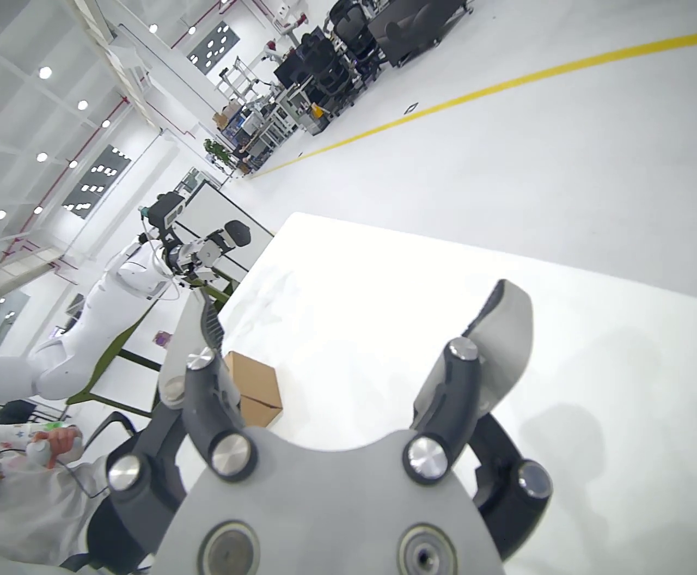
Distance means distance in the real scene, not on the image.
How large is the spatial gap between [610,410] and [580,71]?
69.98 inches

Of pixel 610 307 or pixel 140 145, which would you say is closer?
pixel 610 307

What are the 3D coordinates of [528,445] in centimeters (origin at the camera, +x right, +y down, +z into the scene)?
(12.6, 11.8, 16.2)

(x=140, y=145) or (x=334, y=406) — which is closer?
(x=334, y=406)

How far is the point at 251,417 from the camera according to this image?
344 mm

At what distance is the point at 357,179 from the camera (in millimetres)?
2130

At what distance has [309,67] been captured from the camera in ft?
9.336

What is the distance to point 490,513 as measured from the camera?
62mm

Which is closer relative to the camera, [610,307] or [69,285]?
[610,307]

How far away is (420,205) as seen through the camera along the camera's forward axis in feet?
4.661

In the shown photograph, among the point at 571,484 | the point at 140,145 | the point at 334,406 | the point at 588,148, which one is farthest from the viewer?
the point at 140,145

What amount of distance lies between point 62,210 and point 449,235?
22.181 ft

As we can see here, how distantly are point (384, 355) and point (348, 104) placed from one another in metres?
4.114

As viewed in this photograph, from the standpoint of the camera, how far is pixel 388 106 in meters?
2.577

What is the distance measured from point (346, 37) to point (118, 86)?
4559 mm

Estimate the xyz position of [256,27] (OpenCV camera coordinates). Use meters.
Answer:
(-1.661, -4.685, 4.684)

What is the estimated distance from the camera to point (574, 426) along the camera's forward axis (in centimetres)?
15.1

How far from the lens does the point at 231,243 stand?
0.499 metres

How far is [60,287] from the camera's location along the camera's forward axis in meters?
4.343

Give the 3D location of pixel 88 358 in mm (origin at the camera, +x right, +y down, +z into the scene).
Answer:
(-537, 185, 504)

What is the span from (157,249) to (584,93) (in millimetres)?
1738

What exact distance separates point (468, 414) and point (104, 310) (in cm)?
66.8

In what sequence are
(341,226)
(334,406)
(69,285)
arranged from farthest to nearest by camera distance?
1. (69,285)
2. (341,226)
3. (334,406)
